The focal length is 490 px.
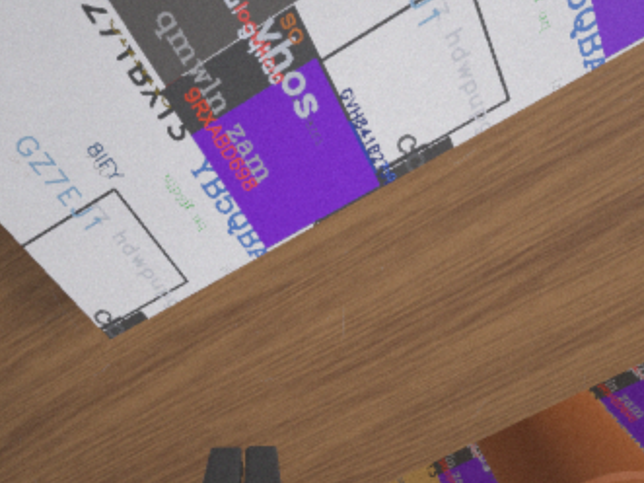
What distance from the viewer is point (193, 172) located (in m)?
0.161

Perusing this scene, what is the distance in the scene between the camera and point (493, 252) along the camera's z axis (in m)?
0.229

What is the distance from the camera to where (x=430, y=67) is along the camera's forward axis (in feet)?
0.518

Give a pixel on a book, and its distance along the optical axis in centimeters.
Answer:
[220,51], 14.8 centimeters

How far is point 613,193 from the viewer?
0.225m

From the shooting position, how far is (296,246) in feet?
0.705

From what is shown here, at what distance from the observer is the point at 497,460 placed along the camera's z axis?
13.14 inches

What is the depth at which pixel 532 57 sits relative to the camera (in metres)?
0.161
